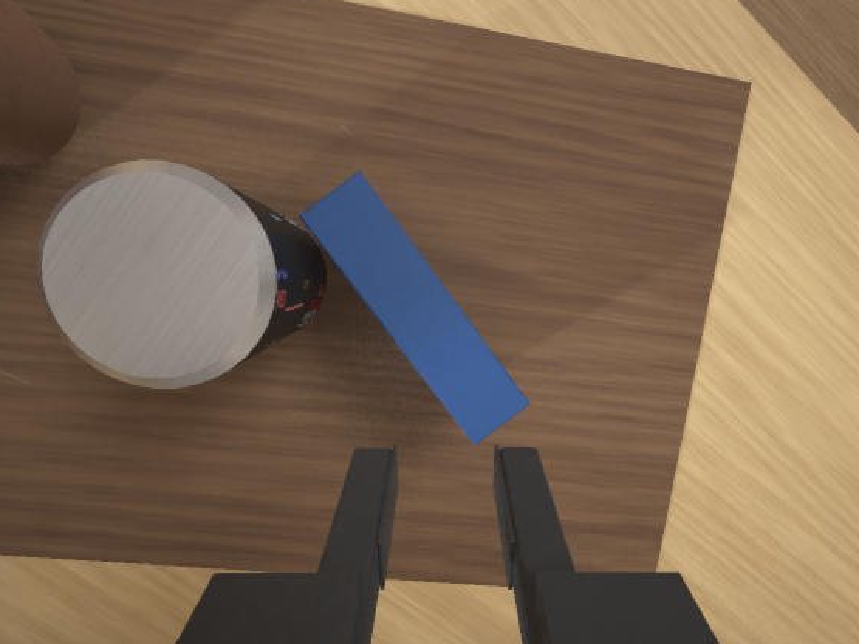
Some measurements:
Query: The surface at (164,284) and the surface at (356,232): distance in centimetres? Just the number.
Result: 6.8
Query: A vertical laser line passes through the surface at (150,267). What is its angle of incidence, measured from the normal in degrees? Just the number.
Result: 0
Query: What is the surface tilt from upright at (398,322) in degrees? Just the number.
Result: 90
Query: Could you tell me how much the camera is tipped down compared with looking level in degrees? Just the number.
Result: 83
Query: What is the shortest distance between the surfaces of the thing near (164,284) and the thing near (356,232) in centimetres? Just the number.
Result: 0.7
